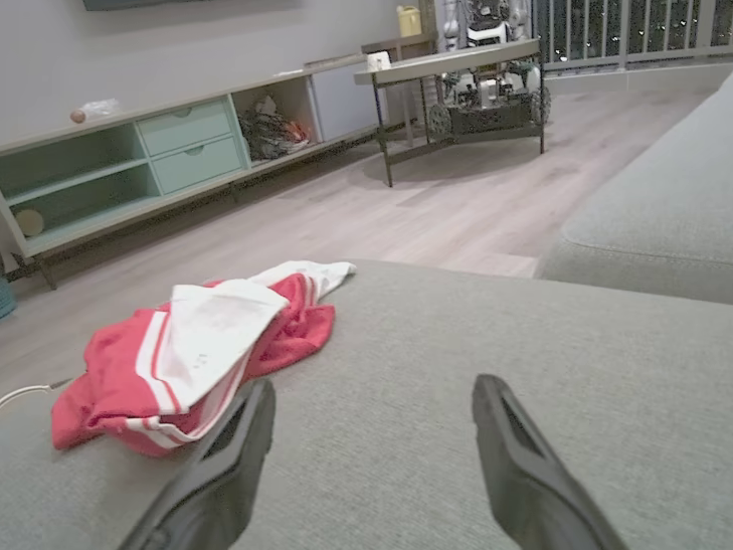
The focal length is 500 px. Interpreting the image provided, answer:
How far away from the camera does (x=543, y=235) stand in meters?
1.484

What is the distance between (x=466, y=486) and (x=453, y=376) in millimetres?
87

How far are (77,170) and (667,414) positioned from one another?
233.3 centimetres

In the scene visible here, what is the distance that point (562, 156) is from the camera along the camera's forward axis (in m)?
2.259

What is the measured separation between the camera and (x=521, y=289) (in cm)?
41.0

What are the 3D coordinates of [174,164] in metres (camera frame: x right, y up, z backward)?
(-0.797, 0.452, -2.144)

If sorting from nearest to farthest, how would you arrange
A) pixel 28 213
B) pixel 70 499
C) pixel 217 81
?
1. pixel 70 499
2. pixel 28 213
3. pixel 217 81

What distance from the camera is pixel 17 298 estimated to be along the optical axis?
1.818m

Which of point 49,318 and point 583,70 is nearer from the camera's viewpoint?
point 49,318

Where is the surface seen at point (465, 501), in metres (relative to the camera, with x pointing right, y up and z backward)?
(0.044, -0.100, -0.208)

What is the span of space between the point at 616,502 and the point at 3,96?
2.444 metres

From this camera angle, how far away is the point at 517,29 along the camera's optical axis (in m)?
2.846

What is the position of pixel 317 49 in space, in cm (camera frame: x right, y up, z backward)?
(-28.2, 127.5, -305.0)

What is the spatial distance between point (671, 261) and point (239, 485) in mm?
536

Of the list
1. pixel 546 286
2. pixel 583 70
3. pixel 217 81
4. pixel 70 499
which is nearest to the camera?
pixel 70 499

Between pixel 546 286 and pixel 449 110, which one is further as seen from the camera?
pixel 449 110

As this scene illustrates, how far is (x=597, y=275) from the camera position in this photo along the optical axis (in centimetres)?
54.3

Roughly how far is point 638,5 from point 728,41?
0.602 meters

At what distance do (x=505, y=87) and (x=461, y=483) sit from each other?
10.288 feet

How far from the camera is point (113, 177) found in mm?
2211

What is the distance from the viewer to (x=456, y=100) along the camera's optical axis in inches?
120.51

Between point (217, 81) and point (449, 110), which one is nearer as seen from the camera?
point (217, 81)

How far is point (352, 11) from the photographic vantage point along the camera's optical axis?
3193 millimetres
